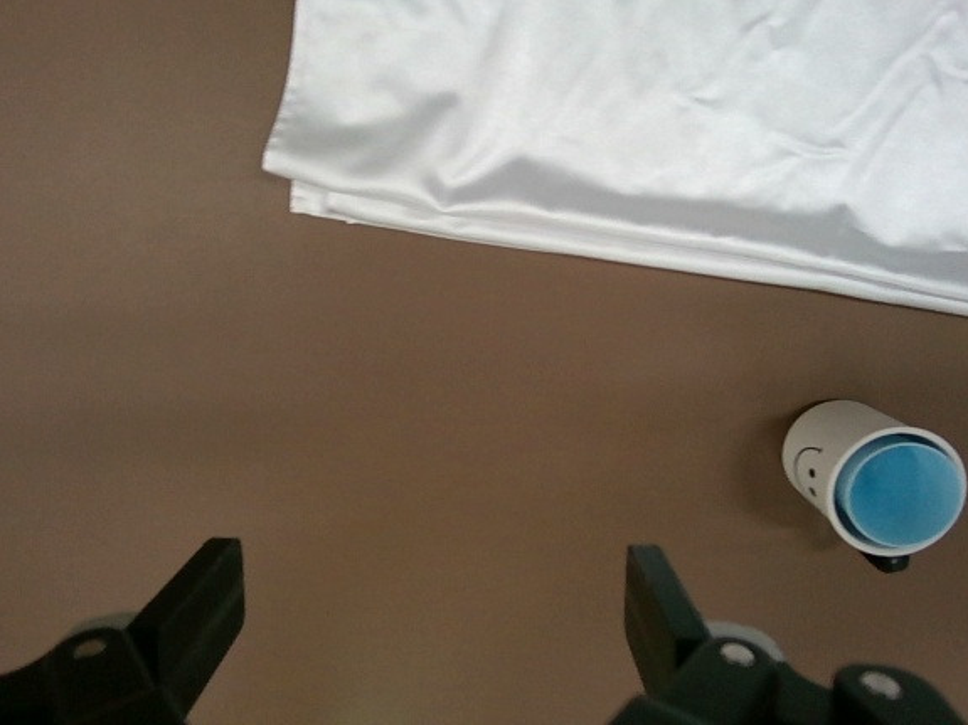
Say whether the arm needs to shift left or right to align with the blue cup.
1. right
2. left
1
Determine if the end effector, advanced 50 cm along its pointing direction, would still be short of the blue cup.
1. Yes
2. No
2
